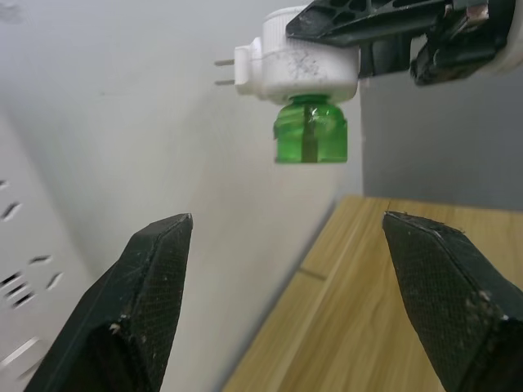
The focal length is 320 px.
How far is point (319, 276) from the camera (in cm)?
48.6
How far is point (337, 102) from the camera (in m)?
0.157
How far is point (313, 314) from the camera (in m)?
0.430
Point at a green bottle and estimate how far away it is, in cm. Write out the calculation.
Position in the image: (309, 126)
Edge pixels: (309, 95), (311, 162)
Apparent size = √((311 − 309)² + (162 − 95)²) = 67 px
Physical size ≈ 3.2 cm
Depth = focal length × physical size ÷ apparent size = 320 × 3.2 ÷ 67 = 15.3 cm
